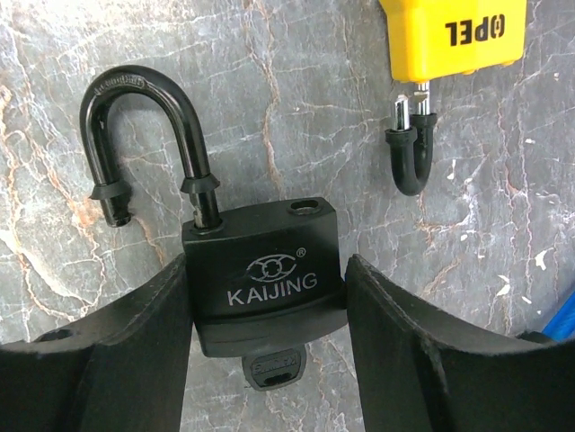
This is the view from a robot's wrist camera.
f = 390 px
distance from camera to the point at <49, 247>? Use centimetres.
about 13.7 cm
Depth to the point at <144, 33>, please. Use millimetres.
about 129 mm
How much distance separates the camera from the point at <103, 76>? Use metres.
about 0.113 m
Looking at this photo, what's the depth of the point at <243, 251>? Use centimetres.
about 12.5 cm
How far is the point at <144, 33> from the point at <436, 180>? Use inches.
about 5.2 in
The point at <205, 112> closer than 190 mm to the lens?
yes
